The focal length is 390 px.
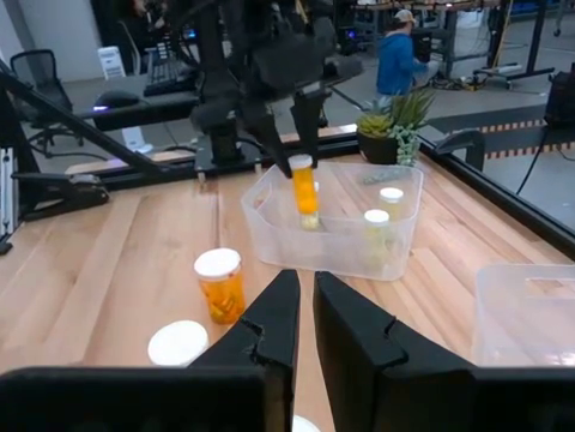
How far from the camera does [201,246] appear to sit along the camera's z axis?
516 millimetres

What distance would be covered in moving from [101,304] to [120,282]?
3.9 centimetres

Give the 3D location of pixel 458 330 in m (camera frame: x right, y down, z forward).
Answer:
(0.156, 0.105, 0.360)

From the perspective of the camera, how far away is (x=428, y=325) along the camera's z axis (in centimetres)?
36.8

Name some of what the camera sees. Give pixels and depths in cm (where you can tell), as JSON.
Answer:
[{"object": "narrow medicine bottle", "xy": [304, 190], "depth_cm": 42.2}, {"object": "clear bin", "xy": [338, 246]}]

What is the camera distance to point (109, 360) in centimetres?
35.6

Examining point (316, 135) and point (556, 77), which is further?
point (556, 77)

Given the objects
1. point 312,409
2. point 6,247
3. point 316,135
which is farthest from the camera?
point 6,247

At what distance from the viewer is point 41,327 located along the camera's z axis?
40.0 centimetres

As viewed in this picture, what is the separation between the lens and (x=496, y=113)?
354.7cm

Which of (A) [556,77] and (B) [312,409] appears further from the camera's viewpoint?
(A) [556,77]

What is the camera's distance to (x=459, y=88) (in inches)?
172.21

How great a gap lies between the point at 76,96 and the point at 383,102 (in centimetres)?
461.5

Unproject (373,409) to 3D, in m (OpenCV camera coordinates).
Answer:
(0.014, 0.032, 0.065)

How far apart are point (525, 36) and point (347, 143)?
526.8cm

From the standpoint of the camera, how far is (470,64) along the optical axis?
4.595m

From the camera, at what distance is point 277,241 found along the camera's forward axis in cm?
44.8

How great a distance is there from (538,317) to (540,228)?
0.182 meters
